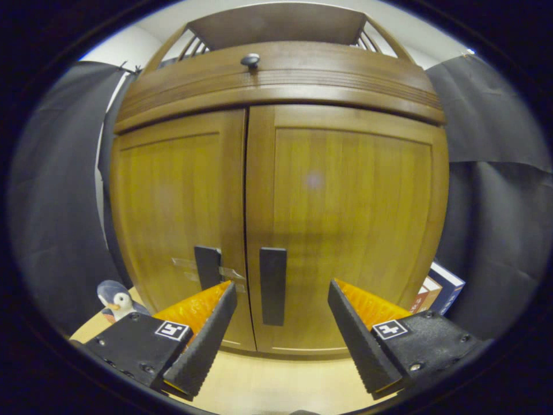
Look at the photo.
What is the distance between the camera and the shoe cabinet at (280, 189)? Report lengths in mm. 211
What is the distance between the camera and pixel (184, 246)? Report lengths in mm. 243
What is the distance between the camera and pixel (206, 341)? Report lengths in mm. 68
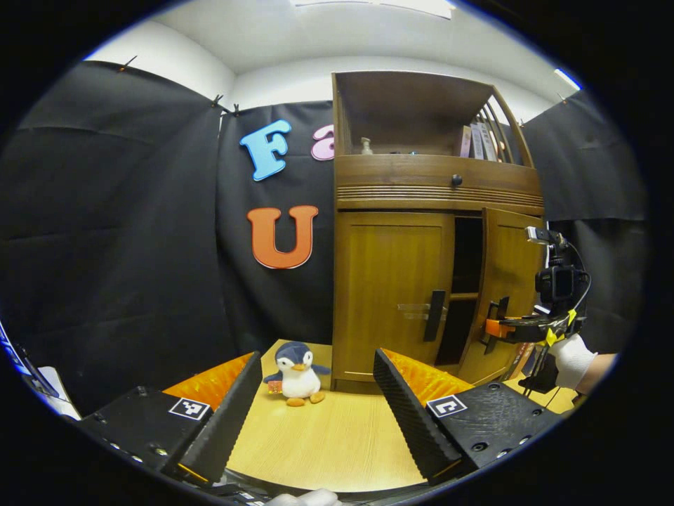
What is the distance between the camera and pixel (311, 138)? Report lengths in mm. 904
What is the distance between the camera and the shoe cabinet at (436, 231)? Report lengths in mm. 446
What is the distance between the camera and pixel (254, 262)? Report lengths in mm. 923
